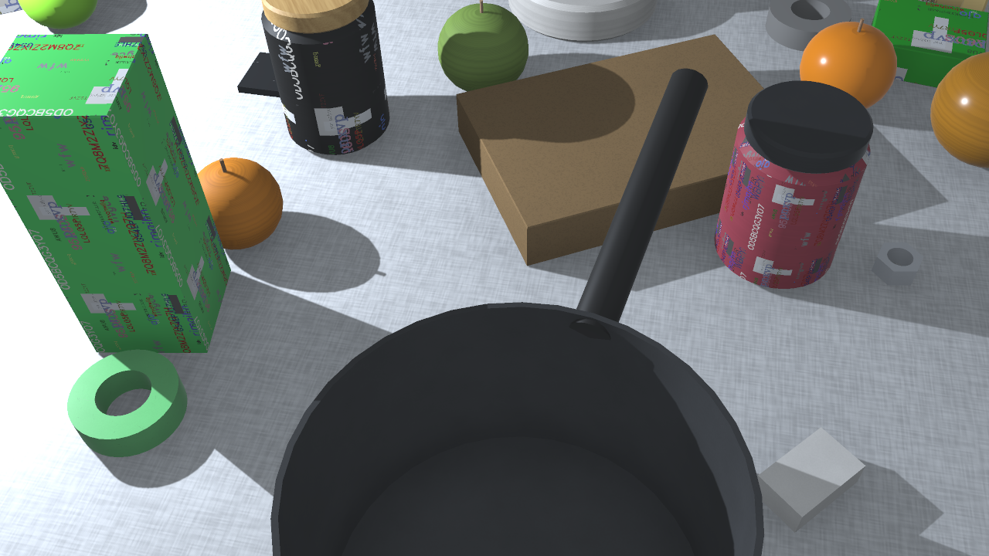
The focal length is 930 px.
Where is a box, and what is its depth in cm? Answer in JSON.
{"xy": [594, 140], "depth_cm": 64.8}
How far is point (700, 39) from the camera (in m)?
0.725
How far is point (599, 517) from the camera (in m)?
0.493
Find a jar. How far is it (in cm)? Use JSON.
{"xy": [792, 183], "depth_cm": 52.9}
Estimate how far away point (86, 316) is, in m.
0.553
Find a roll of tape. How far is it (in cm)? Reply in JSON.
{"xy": [793, 22], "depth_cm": 76.8}
